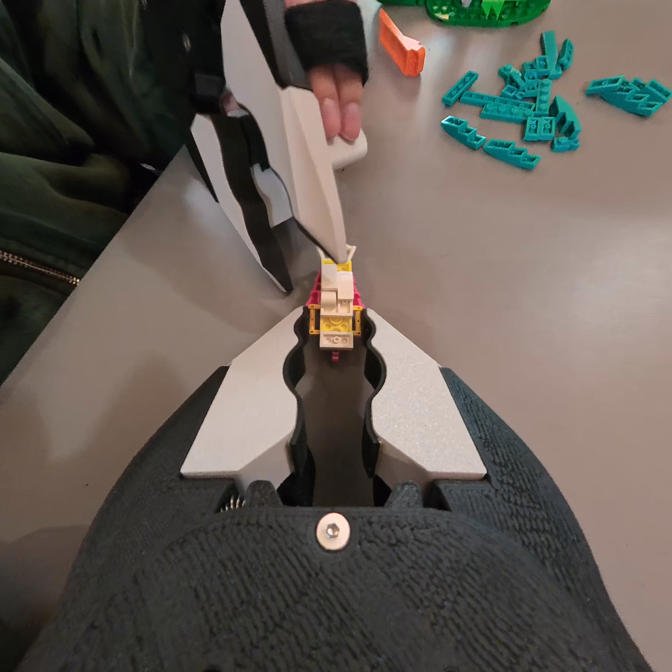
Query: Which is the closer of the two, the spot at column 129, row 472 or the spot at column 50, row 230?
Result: The spot at column 129, row 472
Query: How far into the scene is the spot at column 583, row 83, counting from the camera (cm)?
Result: 19.0 cm
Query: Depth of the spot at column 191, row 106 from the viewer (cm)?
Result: 14.5 cm
